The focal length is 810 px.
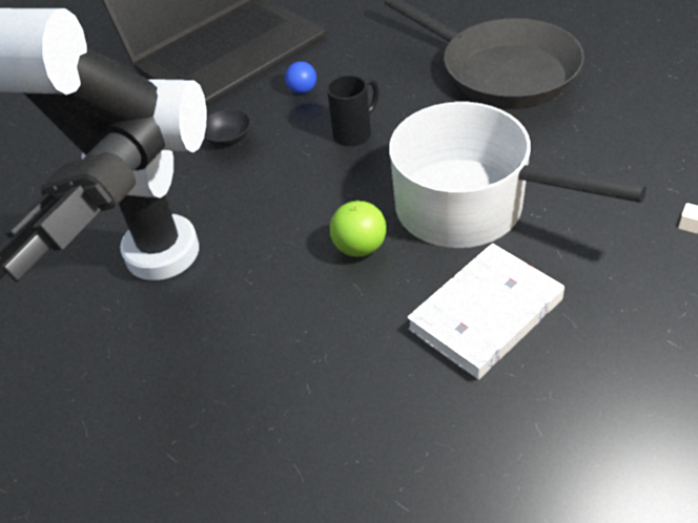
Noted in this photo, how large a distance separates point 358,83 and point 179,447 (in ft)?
2.189

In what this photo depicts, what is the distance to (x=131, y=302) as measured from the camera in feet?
3.848

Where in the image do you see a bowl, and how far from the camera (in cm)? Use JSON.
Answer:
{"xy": [226, 126], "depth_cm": 142.8}

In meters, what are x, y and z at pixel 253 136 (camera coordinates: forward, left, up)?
(1.411, 0.167, 0.221)

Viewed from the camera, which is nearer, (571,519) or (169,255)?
(571,519)

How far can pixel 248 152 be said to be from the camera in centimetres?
138.1

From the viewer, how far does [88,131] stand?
0.954 meters

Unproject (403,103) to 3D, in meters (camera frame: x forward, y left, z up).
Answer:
(1.434, -0.096, 0.281)

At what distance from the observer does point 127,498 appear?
962 mm

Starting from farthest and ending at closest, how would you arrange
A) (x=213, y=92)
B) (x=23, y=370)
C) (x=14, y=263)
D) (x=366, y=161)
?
(x=213, y=92)
(x=366, y=161)
(x=23, y=370)
(x=14, y=263)

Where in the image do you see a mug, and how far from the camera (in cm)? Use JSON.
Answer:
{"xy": [352, 109], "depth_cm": 131.1}

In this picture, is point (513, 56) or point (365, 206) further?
point (513, 56)

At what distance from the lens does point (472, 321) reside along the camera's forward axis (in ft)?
3.483

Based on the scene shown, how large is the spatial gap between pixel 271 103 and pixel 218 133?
0.122 meters

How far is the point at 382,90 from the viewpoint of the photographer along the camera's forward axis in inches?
57.69

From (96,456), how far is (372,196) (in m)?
0.567

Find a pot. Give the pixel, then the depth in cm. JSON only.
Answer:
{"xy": [468, 163], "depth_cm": 130.6}

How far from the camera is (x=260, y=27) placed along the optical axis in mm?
1625

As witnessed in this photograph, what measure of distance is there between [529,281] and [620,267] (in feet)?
0.466

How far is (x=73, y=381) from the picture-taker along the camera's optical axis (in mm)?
1086

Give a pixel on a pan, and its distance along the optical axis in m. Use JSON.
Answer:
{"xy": [505, 58], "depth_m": 1.491}
